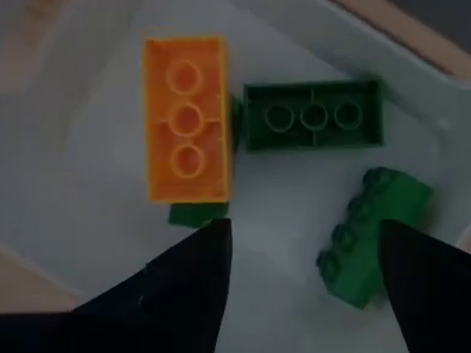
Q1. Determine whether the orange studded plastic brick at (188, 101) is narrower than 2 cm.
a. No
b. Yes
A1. a. No

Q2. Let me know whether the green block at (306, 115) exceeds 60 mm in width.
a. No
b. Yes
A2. a. No

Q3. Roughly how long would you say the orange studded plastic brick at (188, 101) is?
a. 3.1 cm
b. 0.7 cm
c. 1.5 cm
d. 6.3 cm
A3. d. 6.3 cm

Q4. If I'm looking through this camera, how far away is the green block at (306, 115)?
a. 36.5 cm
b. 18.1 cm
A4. b. 18.1 cm

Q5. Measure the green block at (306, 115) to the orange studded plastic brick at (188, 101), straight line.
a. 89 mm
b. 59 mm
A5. b. 59 mm

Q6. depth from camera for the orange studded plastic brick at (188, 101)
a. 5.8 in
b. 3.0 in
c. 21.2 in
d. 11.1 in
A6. a. 5.8 in

